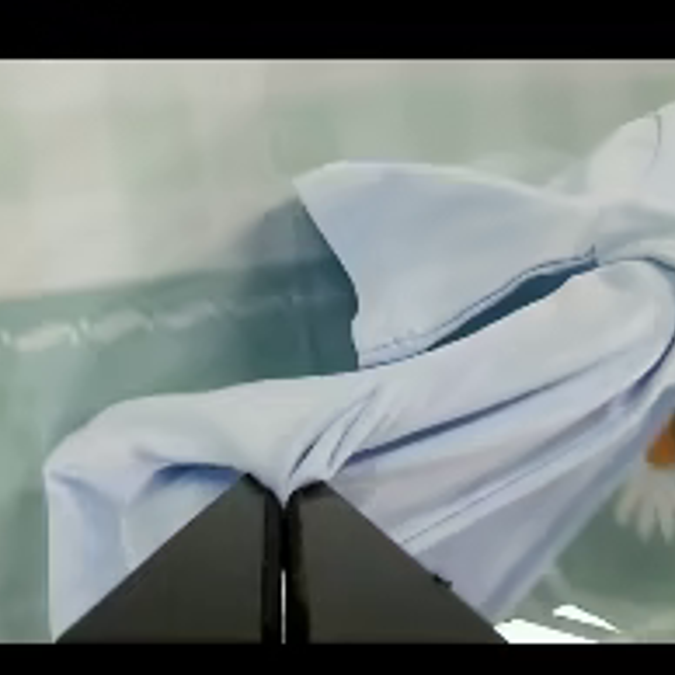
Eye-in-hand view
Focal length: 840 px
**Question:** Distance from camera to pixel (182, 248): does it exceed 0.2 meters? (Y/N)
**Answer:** Y.

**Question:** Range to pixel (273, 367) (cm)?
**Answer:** Maybe 41.7 centimeters.

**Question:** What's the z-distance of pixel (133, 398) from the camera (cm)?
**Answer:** 38.5 centimeters from the camera.

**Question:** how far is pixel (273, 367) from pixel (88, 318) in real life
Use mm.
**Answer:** Roughly 93 millimeters.

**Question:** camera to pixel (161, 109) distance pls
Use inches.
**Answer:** Close to 15.4 inches.

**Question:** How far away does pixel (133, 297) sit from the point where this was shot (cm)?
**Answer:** Maybe 38.6 centimeters.

